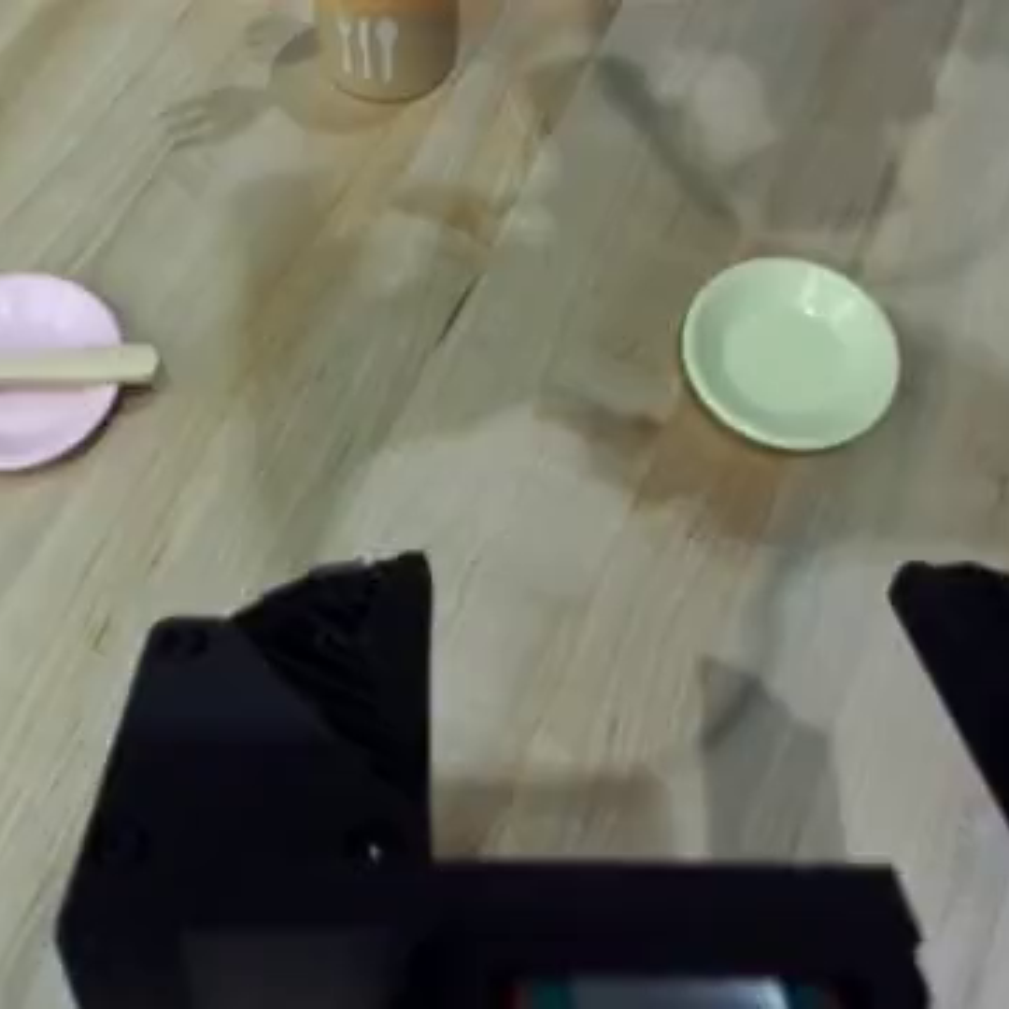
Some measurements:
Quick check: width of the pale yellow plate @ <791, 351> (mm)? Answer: Roughly 81mm
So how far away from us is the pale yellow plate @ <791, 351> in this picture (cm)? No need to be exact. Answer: Roughly 38cm
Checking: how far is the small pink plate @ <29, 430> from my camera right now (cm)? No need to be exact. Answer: Roughly 37cm
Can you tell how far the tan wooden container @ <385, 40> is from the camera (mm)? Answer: Roughly 397mm
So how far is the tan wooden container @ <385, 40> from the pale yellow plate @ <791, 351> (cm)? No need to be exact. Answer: Roughly 20cm
